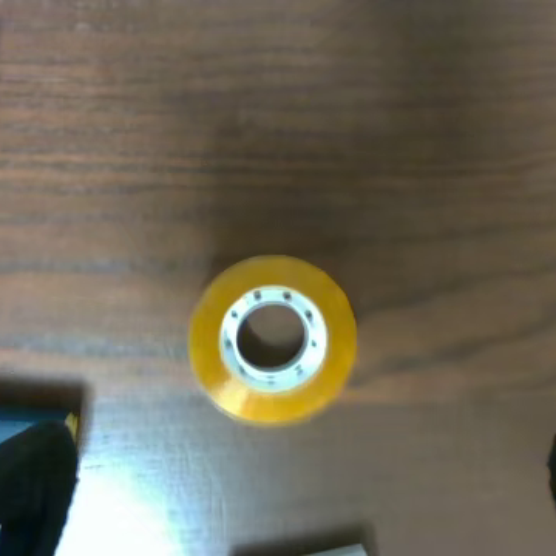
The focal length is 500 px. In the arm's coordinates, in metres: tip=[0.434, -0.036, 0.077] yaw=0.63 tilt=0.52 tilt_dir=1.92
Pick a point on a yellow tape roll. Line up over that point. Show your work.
Yellow tape roll: pixel (277, 394)
Spot straight below the gripper: (272, 397)
Error right in the picture ~ 0.001 m
Error up in the picture ~ 0.001 m
Picture right, in the arm's axes = (cos(yaw), sin(yaw)) = (cos(0.63), sin(0.63)) = (0.808, 0.589)
Picture up, in the arm's axes = (-sin(yaw), cos(yaw)) = (-0.589, 0.808)
Move = error right * picture right + error up * picture up = 0.001 * (0.808, 0.589) + 0.001 * (-0.589, 0.808) = (0.000, 0.001) m
New position = tip + move = (0.434, -0.036) + (0.000, 0.001) = (0.434, -0.035) m
Length of the move = sqrt(0.000**2 + 0.001**2) = 0.001 m
Already lined up (within 0.02 m)? 0.001 < 0.02, so yes
